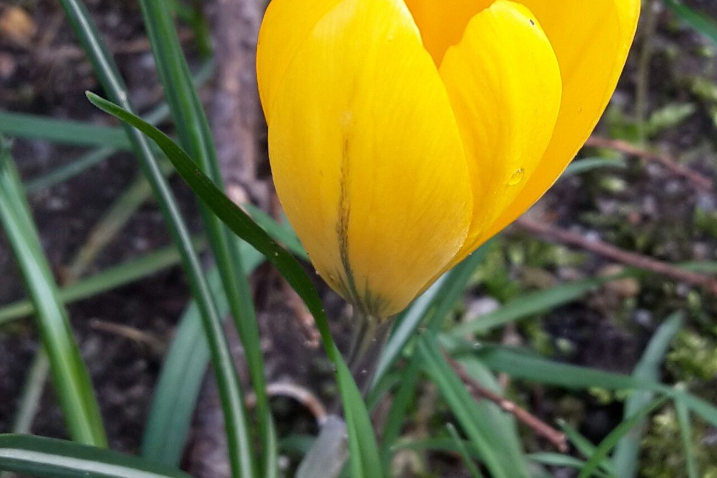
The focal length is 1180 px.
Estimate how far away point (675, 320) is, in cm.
21.9
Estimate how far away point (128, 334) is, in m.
0.216
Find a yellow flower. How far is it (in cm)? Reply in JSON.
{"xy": [432, 85], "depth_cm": 10.7}
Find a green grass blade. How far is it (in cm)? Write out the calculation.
Position in the image: (231, 216)
Opposite edges: (91, 92), (339, 356)
Span in pixels = √((339 − 91)² + (356 − 92)²) = 362 px
Actual span ≈ 3.6 cm
Depth = focal length × actual span ÷ span in pixels = 1180 × 3.6 ÷ 362 = 11.7 cm
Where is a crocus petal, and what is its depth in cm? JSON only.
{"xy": [370, 153], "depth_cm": 11.0}
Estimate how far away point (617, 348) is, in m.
0.222
